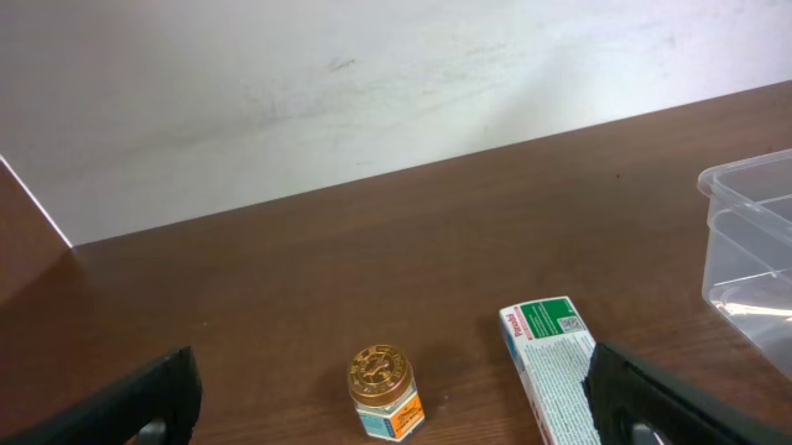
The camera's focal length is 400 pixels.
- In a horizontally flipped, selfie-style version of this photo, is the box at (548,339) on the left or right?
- left
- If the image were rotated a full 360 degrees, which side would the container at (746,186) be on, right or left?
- right
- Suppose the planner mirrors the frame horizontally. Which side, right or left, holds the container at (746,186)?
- left
